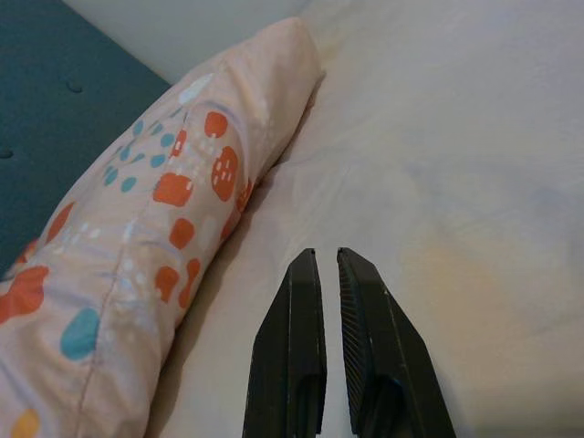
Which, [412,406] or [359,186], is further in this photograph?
[359,186]

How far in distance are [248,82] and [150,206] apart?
156 mm

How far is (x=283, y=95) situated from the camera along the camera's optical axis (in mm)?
355

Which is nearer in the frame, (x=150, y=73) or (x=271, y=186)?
(x=271, y=186)

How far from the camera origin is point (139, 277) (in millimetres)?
240

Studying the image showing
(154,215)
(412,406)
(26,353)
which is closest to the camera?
(412,406)

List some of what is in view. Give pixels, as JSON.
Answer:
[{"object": "teal padded headboard", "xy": [55, 109]}]

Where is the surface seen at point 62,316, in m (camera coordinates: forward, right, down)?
(0.217, -0.135, 0.060)

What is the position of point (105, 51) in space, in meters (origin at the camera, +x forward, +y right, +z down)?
(0.856, -0.432, -0.376)

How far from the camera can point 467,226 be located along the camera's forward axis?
15.3cm

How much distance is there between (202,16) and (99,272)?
2.479 feet

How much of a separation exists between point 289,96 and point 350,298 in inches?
11.96

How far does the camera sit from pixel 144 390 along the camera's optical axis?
22.0 cm

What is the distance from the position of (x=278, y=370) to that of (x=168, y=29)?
0.93 metres

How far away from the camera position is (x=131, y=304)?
0.761 ft

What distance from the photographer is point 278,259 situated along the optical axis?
241 millimetres

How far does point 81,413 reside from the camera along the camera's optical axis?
0.19m

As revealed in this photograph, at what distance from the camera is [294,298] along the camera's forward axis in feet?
0.27
